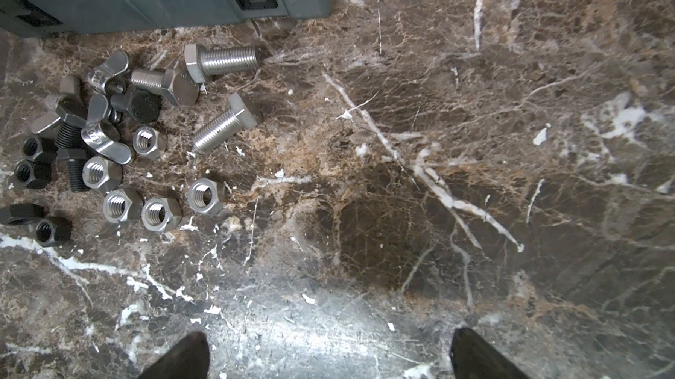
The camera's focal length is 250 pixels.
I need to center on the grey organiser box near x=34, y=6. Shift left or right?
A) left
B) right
A
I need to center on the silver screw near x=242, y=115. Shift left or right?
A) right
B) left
B
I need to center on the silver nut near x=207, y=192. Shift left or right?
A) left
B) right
A
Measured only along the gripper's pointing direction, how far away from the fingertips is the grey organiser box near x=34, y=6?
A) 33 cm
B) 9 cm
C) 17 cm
C
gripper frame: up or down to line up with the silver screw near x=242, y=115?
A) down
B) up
B
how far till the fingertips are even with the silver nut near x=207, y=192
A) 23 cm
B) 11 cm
B
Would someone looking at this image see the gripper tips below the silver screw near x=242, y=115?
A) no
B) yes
B
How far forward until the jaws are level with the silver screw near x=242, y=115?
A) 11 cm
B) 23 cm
A
